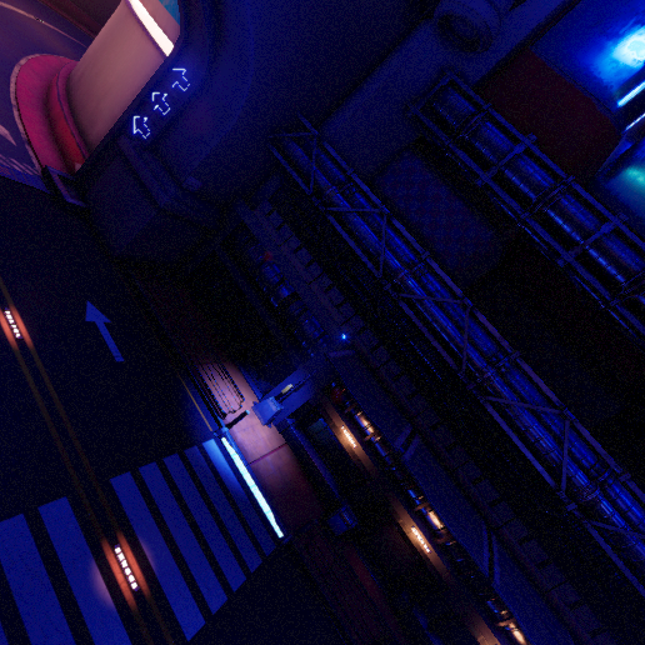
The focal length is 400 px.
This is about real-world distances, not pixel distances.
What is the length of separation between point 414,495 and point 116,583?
12275mm

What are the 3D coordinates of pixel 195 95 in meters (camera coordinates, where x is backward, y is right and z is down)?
(-17.43, -5.74, -10.19)

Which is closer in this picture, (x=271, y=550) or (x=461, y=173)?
(x=271, y=550)

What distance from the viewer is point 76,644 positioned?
8.06 m

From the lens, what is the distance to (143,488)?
11691 mm

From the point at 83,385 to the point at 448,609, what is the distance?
17.0 metres

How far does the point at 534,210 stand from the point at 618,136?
5967mm

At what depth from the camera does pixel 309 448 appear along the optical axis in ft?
63.9

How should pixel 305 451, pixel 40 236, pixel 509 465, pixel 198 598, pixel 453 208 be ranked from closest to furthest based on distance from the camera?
pixel 198 598
pixel 40 236
pixel 509 465
pixel 305 451
pixel 453 208

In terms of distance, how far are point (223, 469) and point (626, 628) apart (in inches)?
600

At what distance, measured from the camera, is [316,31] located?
1567 centimetres

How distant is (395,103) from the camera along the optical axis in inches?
790

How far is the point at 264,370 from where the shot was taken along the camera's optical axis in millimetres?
20558

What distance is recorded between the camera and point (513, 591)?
1310 cm

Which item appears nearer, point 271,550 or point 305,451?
point 271,550

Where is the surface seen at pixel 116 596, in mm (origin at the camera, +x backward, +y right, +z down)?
(-9238, -4877, 6457)

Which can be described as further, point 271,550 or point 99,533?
point 271,550

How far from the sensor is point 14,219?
14695mm

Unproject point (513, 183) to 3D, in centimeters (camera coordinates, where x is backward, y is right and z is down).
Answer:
(-1908, 876, -650)

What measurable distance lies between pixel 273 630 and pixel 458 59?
80.8 feet

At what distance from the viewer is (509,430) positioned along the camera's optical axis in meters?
15.2

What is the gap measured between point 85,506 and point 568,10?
28508 millimetres

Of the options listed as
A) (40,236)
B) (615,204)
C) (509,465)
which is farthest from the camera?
(615,204)
